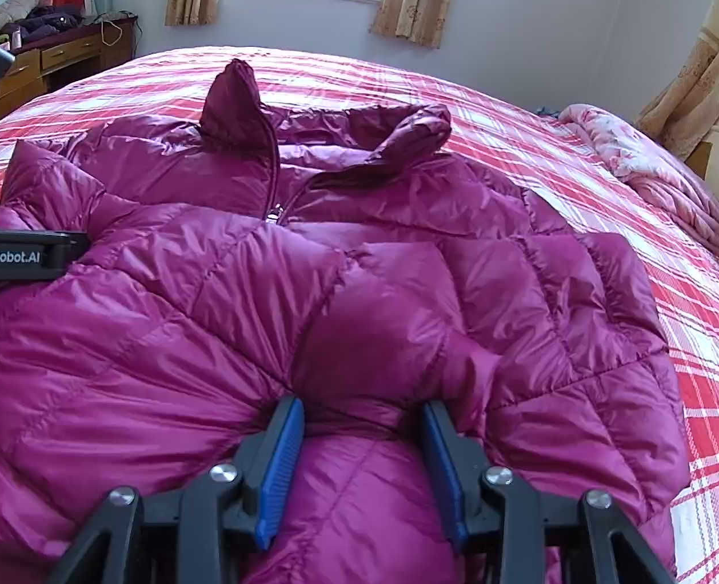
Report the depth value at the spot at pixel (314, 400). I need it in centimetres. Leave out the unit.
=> 12.3
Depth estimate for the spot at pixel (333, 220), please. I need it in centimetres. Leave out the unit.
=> 20.0
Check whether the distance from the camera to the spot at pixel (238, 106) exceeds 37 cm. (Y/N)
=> N
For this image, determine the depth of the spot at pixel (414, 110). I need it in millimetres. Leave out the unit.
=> 274
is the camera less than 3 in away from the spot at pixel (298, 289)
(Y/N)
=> N
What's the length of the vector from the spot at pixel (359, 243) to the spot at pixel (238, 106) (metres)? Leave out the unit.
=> 0.144
